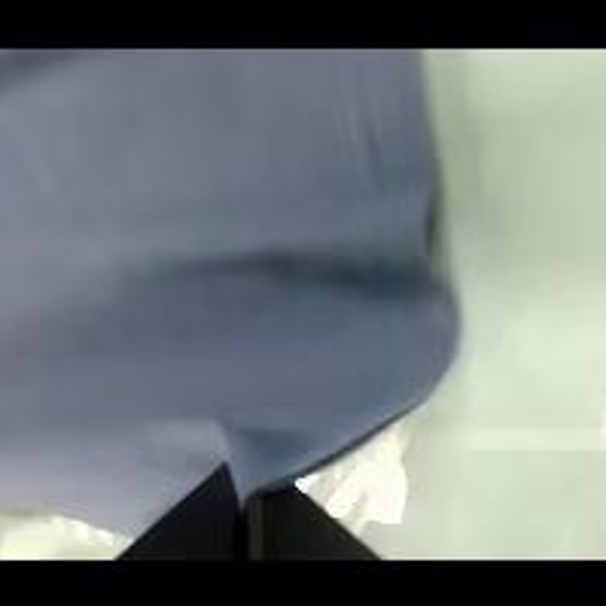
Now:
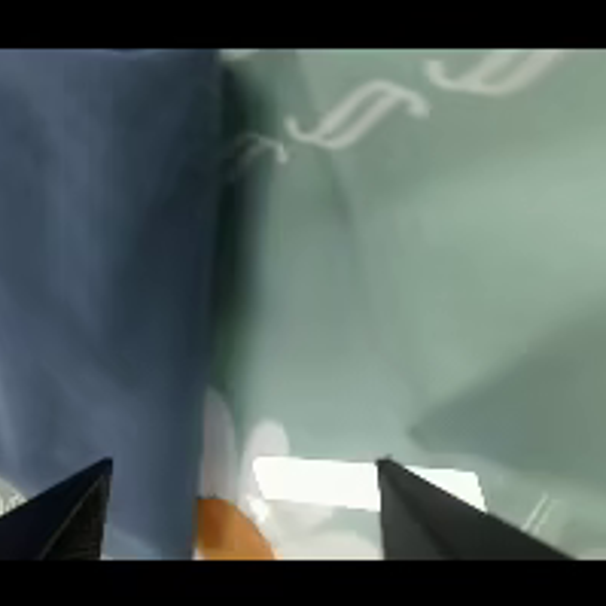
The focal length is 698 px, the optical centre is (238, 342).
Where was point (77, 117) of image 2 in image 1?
out of view
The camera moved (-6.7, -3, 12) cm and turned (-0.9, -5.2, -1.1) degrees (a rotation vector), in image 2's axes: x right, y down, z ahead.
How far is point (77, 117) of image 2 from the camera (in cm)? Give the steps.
Match in image 1: out of view, so can't triangulate
Depth by eye ≈ 19.2 cm
